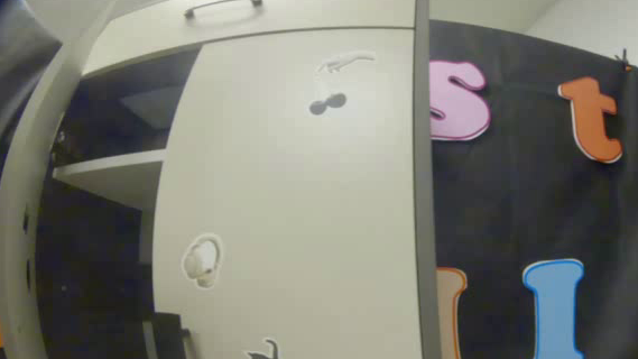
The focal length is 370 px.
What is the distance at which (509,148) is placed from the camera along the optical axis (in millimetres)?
705

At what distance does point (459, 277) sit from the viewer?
0.64 meters

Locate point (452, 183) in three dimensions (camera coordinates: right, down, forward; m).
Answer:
(0.271, 0.006, 0.702)

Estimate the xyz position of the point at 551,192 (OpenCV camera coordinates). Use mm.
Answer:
(497, 18, 663)

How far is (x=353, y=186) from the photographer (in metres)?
0.32

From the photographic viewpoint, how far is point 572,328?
0.58 metres

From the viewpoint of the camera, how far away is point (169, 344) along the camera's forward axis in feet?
0.85

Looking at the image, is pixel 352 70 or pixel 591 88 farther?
pixel 591 88

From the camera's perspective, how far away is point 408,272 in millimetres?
290

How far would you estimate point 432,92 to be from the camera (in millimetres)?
755

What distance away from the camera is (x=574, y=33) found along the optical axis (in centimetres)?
145.0

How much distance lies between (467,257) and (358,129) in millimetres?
466

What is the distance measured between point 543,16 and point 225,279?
2477mm

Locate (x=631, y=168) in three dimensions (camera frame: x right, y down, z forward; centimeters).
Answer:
(74.9, -6.8, 64.3)

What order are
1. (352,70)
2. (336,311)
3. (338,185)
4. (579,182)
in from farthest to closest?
(579,182), (352,70), (338,185), (336,311)

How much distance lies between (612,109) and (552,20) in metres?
1.47

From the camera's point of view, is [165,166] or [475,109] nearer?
[165,166]

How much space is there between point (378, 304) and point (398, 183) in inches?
4.82

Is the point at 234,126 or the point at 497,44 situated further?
the point at 497,44

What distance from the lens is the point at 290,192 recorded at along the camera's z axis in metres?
0.33

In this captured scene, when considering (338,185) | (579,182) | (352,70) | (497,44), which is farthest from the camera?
(497,44)

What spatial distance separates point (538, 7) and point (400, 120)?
2.26 meters

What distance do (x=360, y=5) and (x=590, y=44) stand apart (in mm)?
1588
